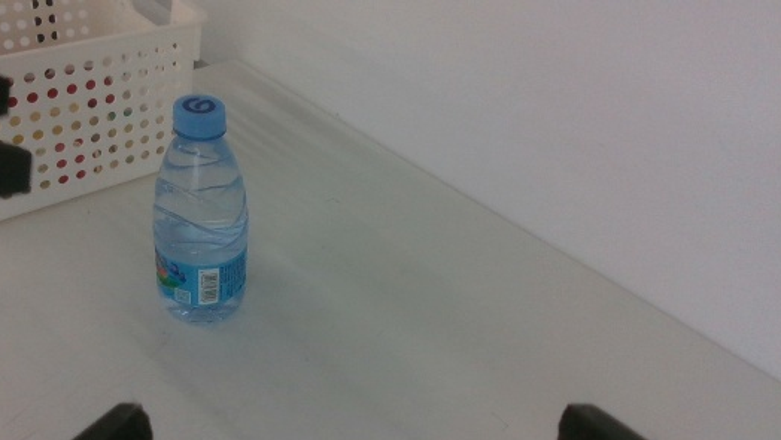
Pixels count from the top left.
Q1. Estimate the bottle's real width, not how big it looks in the image.
A1. approximately 0.060 m

Q2. Could you estimate how far the dustbin is from the camera?
A2. approximately 0.504 m

Q3. Give me the range from the camera to the bottle.
A3. approximately 0.429 m

Q4. Let me check the distance from the bottle at (203, 209) to the dustbin at (40, 90).
A4. approximately 0.180 m

